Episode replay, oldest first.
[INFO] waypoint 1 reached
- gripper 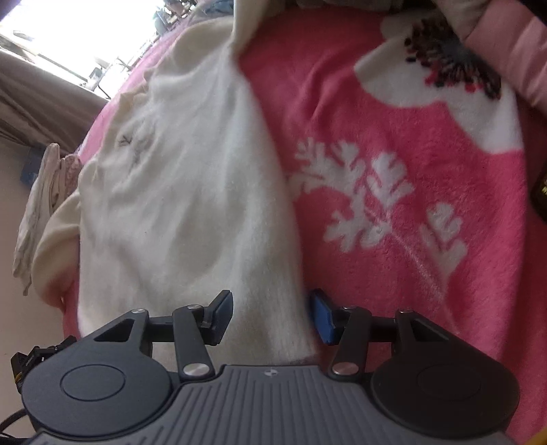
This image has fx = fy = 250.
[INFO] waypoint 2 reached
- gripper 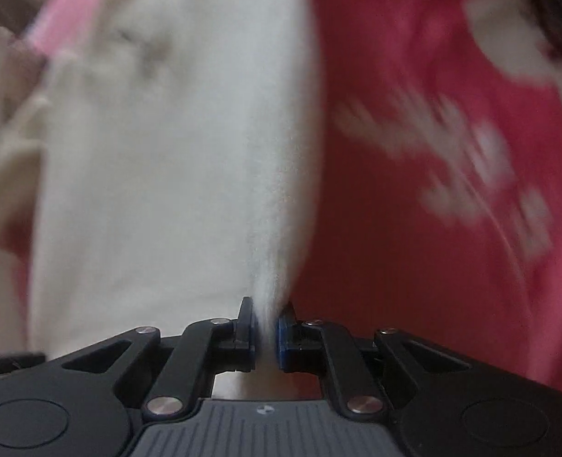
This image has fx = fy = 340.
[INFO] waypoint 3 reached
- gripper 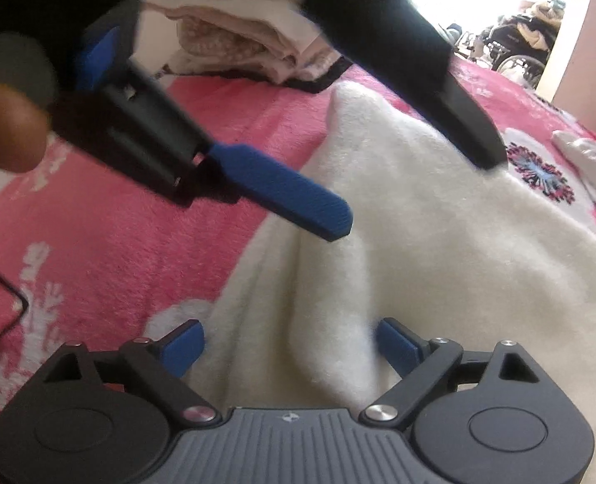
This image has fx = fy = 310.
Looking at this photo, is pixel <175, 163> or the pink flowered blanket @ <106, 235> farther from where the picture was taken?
The pink flowered blanket @ <106, 235>.
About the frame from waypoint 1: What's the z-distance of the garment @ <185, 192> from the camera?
24.7 cm.
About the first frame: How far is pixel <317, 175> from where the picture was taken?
18.9 cm.
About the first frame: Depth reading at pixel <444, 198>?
13.7 cm.
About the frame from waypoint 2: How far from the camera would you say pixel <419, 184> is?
22.2 cm.
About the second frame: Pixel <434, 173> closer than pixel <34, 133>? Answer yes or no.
Yes.
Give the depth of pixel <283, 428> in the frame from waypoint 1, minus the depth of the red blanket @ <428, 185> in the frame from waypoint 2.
-17.8 cm.
